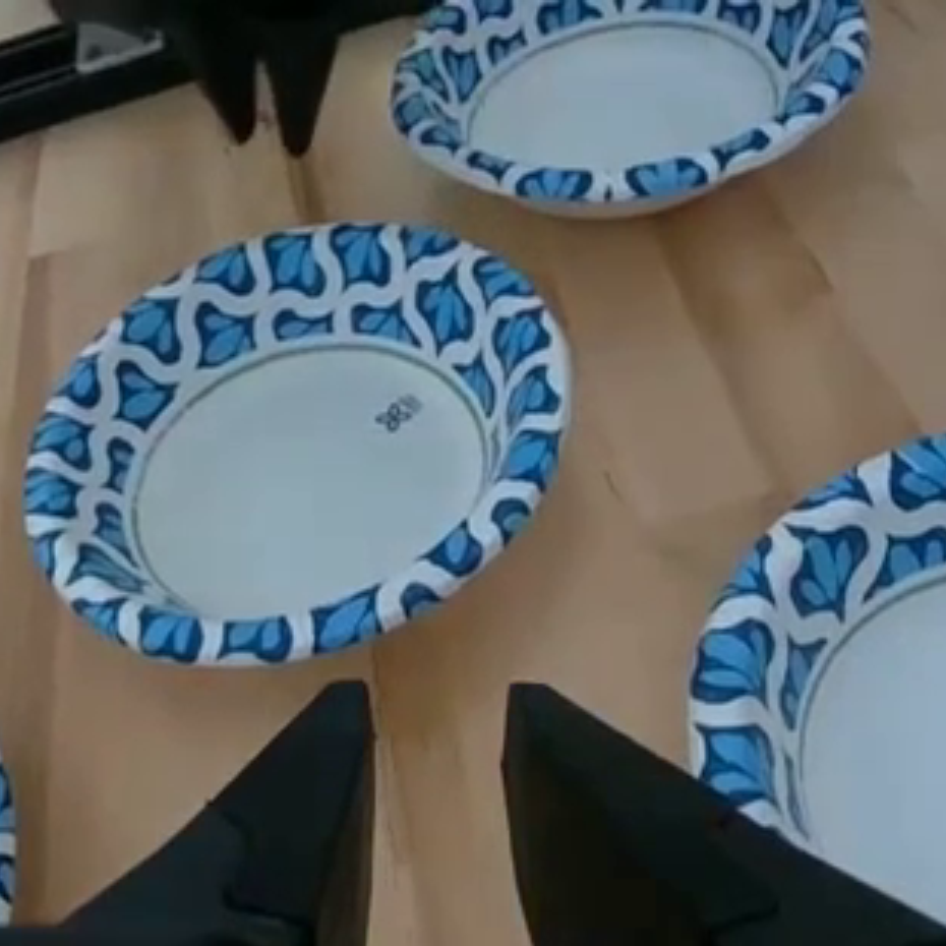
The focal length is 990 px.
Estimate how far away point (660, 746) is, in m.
0.278
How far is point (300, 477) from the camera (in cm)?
35.3
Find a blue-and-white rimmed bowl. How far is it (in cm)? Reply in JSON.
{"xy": [297, 431], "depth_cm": 36.4}
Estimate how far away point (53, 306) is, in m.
0.462
